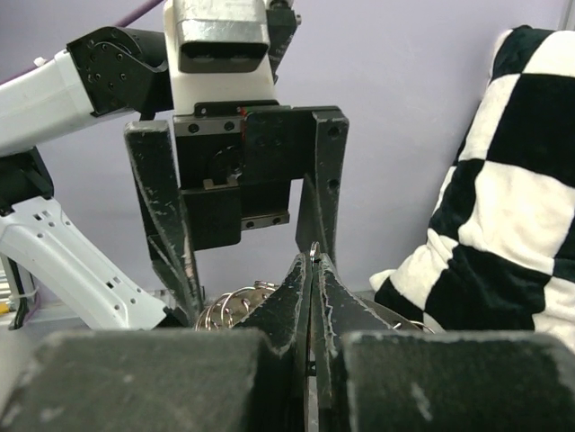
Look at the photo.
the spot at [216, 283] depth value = 79.0 centimeters.
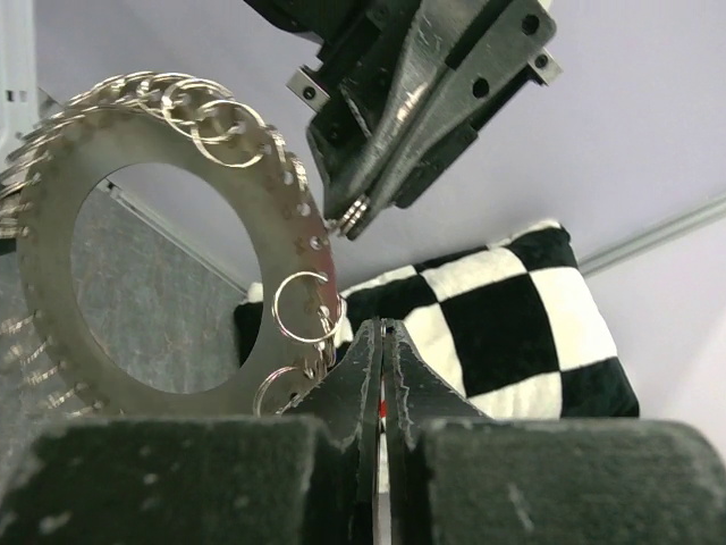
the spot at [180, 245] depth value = 76.5 centimeters.
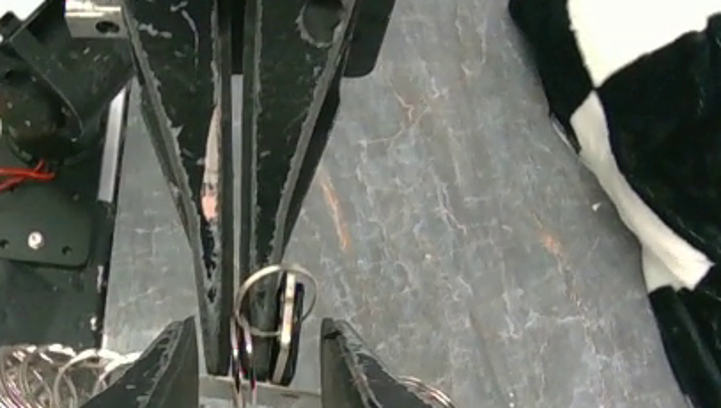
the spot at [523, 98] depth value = 66.1 centimeters.
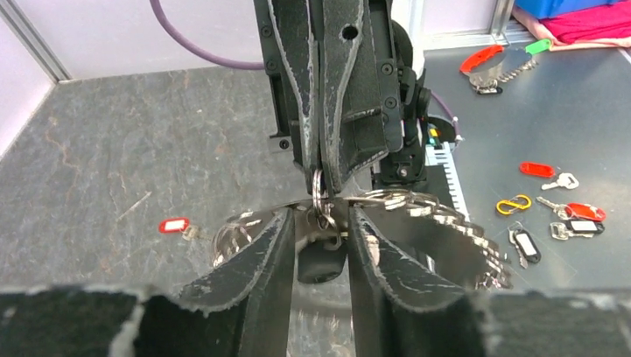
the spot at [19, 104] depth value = 81.3 centimeters.
